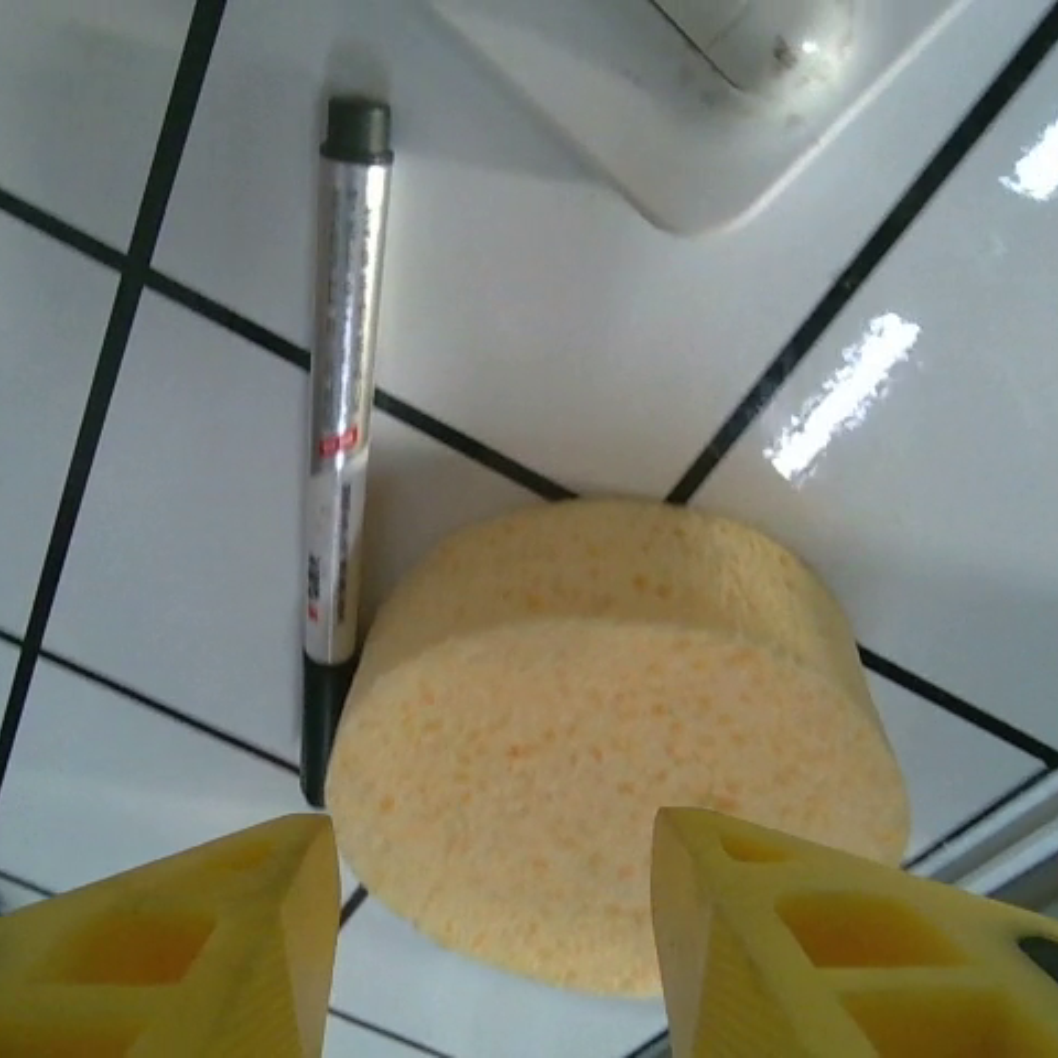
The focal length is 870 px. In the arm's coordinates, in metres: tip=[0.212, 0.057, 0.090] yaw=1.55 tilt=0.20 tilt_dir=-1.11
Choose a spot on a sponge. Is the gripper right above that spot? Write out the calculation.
Sponge: pixel (618, 739)
Going straight down, the gripper lands at: (546, 587)
Offset right in the picture ≈ 0.014 m
Offset up in the picture ≈ -0.027 m
Picture right, in the arm's axes = (cos(yaw), sin(yaw)) = (cos(1.55), sin(1.55)) = (0.021, 1.000)
Picture up, in the arm's axes = (-sin(yaw), cos(yaw)) = (-1.000, 0.021)
Move = offset right * picture right + offset up * picture up = 0.014 * (0.021, 1.000) + (-0.027) * (-1.000, 0.021) = (0.027, 0.013) m
New position = tip + move = (0.212, 0.057) + (0.027, 0.013) = (0.239, 0.070) m
Length of the move = sqrt(0.027^2 + 0.013^2) = 0.030 m
Lined up (within 0.02 m)? 0.030 >= 0.02, so no
